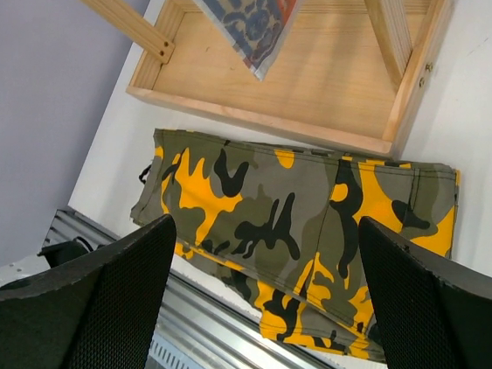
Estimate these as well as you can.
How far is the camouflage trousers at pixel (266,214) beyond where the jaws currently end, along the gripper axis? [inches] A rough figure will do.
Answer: 8
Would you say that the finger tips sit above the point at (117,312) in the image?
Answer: yes
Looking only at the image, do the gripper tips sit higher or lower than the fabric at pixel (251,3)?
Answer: lower
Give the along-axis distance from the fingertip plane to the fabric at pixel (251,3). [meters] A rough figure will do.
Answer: 0.25
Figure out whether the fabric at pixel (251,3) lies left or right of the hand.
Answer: left
